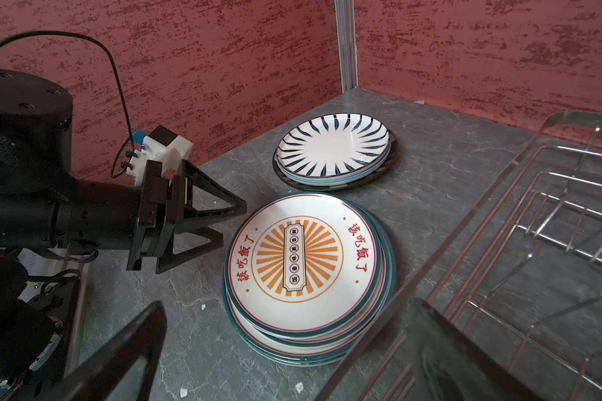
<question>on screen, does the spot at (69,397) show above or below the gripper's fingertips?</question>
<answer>Below.</answer>
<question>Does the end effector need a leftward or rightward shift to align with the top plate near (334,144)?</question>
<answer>Right.</answer>
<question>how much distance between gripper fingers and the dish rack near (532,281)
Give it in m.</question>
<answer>0.292 m.</answer>
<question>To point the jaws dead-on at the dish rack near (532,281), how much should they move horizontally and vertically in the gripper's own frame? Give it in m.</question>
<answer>0.248 m right, 0.109 m down.</answer>
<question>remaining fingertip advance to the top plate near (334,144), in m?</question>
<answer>0.375 m.</answer>
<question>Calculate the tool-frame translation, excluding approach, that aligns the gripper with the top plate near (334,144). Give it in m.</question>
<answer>0.102 m right, 0.071 m down.</answer>
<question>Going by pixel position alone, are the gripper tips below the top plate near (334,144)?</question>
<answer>Yes.</answer>
